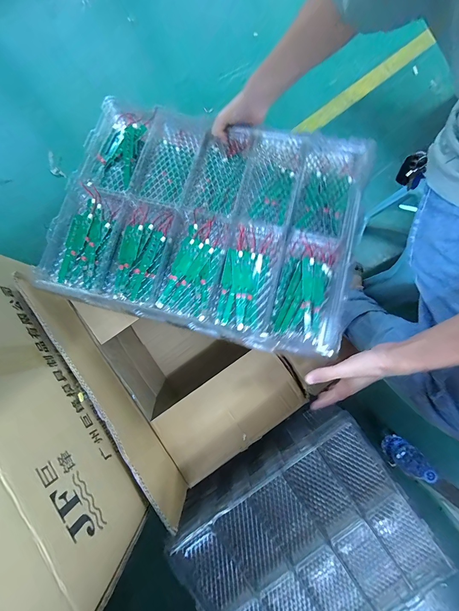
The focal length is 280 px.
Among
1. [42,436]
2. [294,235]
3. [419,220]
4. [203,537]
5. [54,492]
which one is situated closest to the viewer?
[54,492]

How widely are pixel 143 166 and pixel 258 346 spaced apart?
0.425 metres

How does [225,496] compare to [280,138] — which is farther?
[225,496]

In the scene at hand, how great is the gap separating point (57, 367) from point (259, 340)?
1.117 feet

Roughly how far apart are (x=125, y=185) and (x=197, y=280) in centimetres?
24.5

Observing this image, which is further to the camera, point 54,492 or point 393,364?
point 393,364

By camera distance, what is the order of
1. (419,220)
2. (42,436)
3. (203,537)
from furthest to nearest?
(203,537) > (419,220) > (42,436)

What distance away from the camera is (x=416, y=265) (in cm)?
45.0

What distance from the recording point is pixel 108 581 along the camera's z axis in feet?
1.046

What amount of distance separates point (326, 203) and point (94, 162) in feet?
1.541

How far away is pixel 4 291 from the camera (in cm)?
47.5

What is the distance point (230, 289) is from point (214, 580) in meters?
0.699

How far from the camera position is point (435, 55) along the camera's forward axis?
963 millimetres

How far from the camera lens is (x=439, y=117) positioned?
1.025 metres

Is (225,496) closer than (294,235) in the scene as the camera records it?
No

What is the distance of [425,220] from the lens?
43.5 centimetres

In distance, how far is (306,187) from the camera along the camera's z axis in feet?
1.825

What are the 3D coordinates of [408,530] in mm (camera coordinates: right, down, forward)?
(430, 541, 680)

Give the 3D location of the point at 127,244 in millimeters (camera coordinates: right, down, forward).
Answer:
(-193, -115, 534)

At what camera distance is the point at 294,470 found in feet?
2.324

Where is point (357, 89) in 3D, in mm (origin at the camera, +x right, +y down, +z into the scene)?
(447, -756, 988)

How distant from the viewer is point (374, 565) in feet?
2.231

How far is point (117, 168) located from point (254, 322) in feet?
1.362
